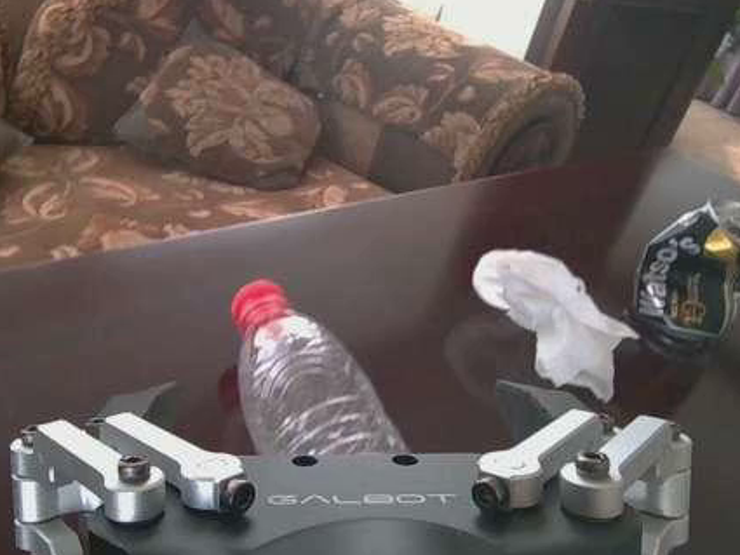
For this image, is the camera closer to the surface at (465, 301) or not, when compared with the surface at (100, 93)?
yes
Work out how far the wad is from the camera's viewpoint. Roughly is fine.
roughly 0.47 meters
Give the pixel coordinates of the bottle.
(305, 390)
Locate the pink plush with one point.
no pink plush in this image
